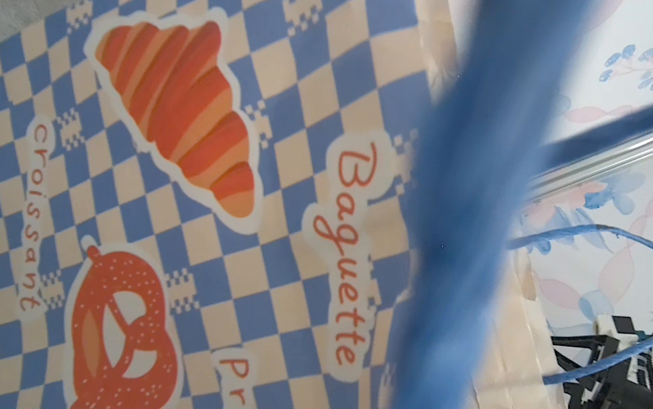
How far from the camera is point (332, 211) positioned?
11.7cm

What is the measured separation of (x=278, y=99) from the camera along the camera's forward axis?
12.9cm

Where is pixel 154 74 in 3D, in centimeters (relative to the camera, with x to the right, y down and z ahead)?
(-5.1, -3.6, 14.8)

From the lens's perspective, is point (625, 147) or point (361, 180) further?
point (625, 147)

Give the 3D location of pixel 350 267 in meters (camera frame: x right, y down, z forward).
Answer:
(0.007, 0.015, 0.114)

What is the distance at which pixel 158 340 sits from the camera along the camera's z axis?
13.7 centimetres

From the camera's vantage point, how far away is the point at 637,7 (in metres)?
0.57

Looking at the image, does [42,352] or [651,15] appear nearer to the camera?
[42,352]

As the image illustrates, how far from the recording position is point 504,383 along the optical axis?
24.3cm

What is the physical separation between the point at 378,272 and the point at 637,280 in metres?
0.84

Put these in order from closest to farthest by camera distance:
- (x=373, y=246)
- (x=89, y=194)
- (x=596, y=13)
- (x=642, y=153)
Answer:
(x=373, y=246) → (x=89, y=194) → (x=596, y=13) → (x=642, y=153)

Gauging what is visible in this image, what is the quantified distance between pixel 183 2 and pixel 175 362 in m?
0.10

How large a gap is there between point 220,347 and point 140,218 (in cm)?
4.6

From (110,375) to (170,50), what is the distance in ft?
0.31

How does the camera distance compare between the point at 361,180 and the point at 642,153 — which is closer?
the point at 361,180

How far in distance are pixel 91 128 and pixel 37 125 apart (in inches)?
1.04

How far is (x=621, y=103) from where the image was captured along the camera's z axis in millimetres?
718

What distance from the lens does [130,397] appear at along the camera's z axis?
137 mm

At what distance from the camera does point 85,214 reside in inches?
6.15

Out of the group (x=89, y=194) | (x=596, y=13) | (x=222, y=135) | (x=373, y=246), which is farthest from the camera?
(x=596, y=13)

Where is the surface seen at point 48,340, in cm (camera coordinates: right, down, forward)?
(-9.0, 4.2, 15.7)

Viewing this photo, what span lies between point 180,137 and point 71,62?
2.16 inches

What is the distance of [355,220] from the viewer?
0.375 feet
